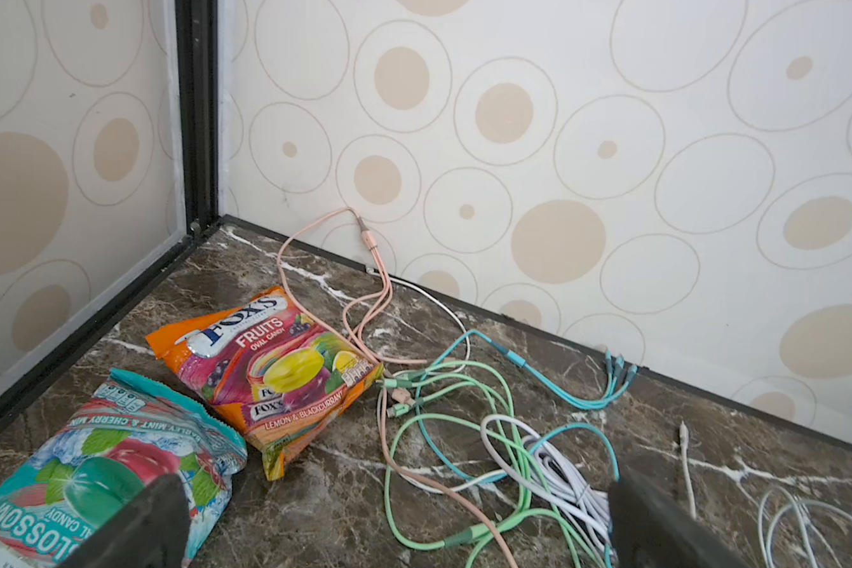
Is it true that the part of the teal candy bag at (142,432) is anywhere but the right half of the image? Yes.
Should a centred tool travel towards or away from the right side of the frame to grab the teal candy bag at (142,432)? Away from.
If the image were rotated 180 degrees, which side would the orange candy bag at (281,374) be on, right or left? Right.
